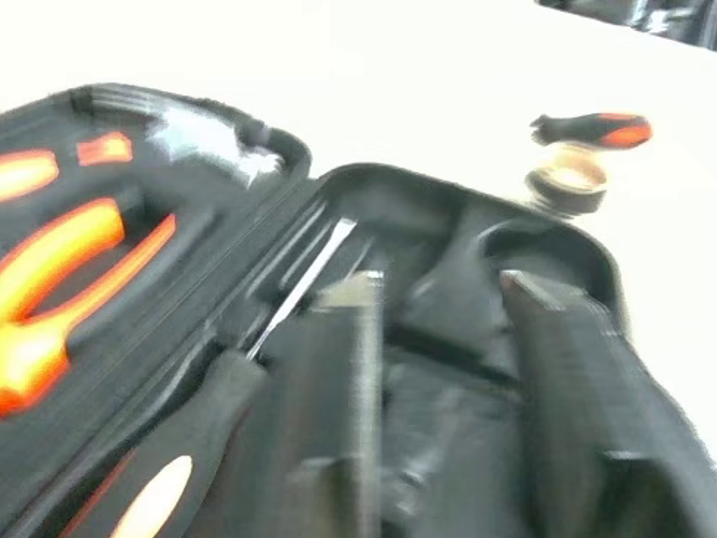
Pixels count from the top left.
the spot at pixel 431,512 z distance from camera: 15cm
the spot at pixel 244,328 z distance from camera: 18cm
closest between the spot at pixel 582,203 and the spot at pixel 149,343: The spot at pixel 149,343
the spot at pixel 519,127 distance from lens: 36cm
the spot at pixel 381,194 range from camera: 25cm
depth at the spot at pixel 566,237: 24cm
